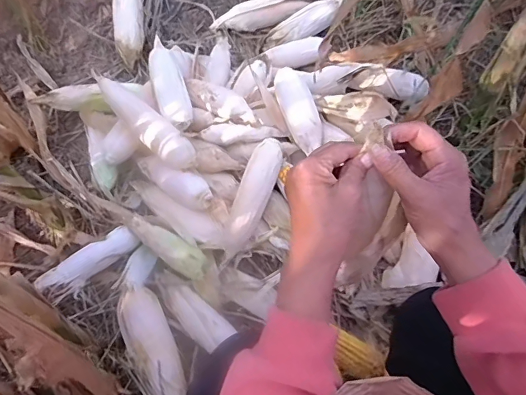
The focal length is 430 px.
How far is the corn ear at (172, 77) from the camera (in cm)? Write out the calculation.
Endpoints: (155, 35), (185, 128)
Real size ≈ 20.3 cm
Apparent size = sqrt((185 - 155)^2 + (128 - 35)^2) = 98 px
Depth = focal length * real size / apparent size = 430 * 20.3 / 98 = 89.1 cm
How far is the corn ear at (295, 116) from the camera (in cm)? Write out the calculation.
Endpoints: (282, 68), (314, 150)
Real size ≈ 17.3 cm
Apparent size = sqrt((314 - 282)^2 + (150 - 68)^2) = 88 px
Depth = focal length * real size / apparent size = 430 * 17.3 / 88 = 84.5 cm
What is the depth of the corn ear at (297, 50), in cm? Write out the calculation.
Endpoints: (264, 53), (322, 38)
Real size ≈ 13.9 cm
Apparent size = sqrt((322 - 264)^2 + (53 - 38)^2) = 60 px
Depth = focal length * real size / apparent size = 430 * 13.9 / 60 = 99.6 cm
